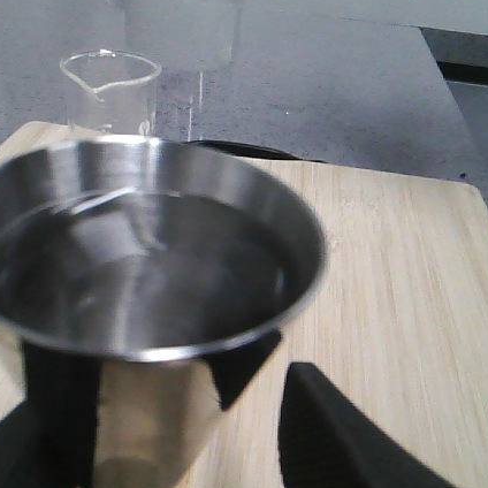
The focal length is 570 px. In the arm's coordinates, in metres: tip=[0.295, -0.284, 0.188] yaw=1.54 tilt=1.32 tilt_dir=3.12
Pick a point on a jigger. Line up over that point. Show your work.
Jigger: at (132, 262)
Spot straight below the gripper: (186, 399)
Error right in the picture ~ -0.010 m
Error up in the picture ~ 0.008 m
Picture right, in the arm's axes = (cos(yaw), sin(yaw)) = (cos(1.54), sin(1.54)) = (0.031, 1.000)
Picture up, in the arm's axes = (-sin(yaw), cos(yaw)) = (-1.000, 0.031)
Move = error right * picture right + error up * picture up = -0.010 * (0.031, 1.000) + 0.008 * (-1.000, 0.031) = (-0.008, -0.010) m
Target = tip + move = (0.295, -0.284) + (-0.008, -0.010) = (0.287, -0.294) m
Length of the move = sqrt((-0.008)**2 + (-0.010)**2) = 0.013 m
Lined up to begin with (within 0.02 m)? 0.013 < 0.02, so yes
